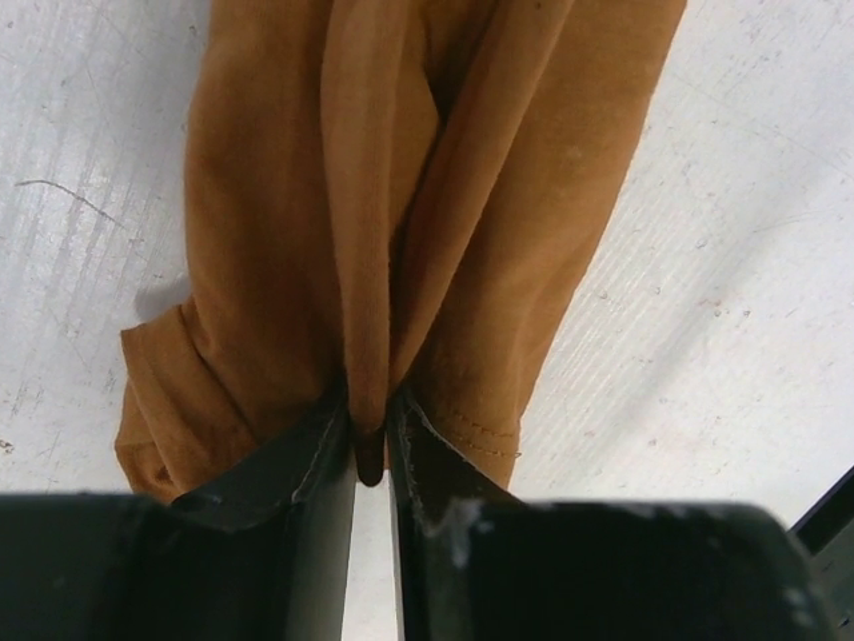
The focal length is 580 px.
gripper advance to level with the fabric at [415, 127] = 0.6 in
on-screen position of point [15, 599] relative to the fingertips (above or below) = below
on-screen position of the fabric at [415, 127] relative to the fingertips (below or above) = above
